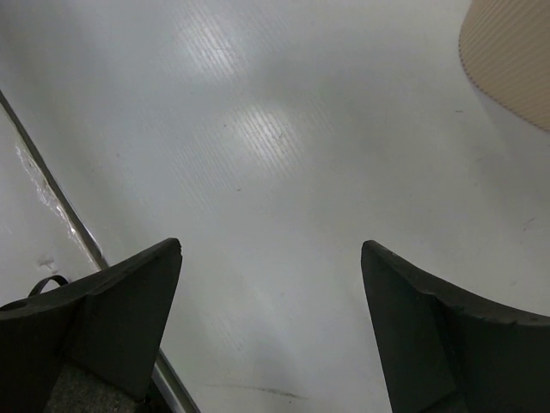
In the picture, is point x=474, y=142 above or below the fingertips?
Above

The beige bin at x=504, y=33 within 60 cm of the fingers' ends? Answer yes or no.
Yes

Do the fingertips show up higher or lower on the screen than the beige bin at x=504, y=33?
Lower

